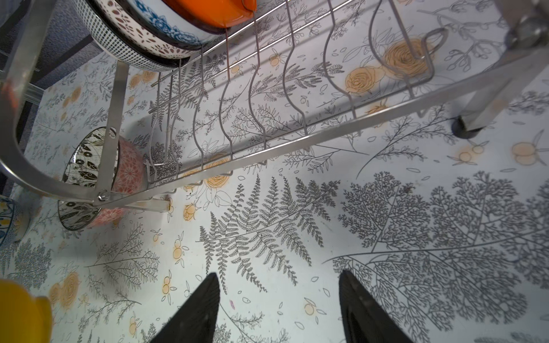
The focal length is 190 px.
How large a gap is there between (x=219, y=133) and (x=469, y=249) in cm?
24.6

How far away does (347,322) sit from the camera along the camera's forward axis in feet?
0.285

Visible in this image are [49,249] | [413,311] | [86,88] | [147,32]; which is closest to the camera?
[413,311]

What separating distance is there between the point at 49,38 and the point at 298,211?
667mm

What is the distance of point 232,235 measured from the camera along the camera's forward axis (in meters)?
0.197

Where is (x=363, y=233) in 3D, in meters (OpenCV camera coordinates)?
(0.068, 0.045, 0.152)

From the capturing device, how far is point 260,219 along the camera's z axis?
18.9cm

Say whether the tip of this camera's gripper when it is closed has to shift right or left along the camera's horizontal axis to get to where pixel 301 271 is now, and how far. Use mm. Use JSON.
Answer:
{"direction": "right", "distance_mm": 20}

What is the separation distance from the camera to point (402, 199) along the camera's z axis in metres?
0.148

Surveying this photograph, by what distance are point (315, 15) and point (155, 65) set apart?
0.185m

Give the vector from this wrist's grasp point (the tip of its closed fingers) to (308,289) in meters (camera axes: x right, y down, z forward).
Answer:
(0.025, 0.039, 0.063)

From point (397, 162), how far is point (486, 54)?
0.337ft

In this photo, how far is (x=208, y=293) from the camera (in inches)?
3.16

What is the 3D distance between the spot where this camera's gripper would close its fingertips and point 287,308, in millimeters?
86

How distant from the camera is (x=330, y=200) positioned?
16.8cm

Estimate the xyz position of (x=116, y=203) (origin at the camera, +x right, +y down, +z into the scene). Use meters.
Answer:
(-0.144, 0.025, 0.172)

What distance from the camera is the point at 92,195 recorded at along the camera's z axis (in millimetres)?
177

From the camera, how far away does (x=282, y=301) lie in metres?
0.163

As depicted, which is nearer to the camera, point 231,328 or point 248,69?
point 231,328

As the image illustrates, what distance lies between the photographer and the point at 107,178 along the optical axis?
0.187 meters

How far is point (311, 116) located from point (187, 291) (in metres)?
0.214

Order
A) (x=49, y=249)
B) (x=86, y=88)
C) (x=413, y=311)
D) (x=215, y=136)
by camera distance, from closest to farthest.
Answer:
(x=413, y=311), (x=215, y=136), (x=49, y=249), (x=86, y=88)

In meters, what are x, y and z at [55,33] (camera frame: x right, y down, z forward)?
(-0.489, -0.286, 0.423)

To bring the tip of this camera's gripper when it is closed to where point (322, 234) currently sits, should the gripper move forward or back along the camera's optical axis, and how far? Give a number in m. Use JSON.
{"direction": "forward", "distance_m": 0.069}

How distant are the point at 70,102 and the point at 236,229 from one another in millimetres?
539

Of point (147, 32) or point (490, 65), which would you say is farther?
point (147, 32)

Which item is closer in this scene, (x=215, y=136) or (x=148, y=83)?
(x=215, y=136)
